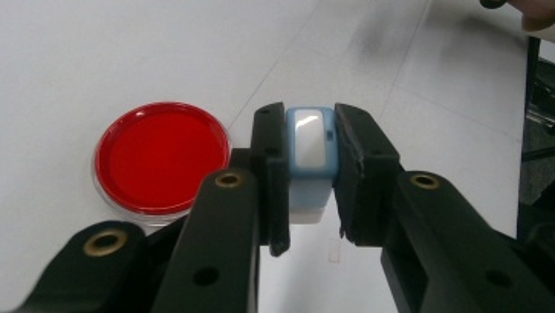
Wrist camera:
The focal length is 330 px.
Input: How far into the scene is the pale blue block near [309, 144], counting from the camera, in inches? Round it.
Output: Approx. 4 in.
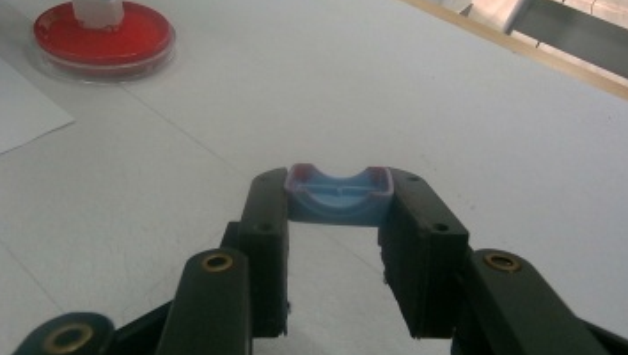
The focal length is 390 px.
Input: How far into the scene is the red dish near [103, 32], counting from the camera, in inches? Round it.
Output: Approx. 9 in.
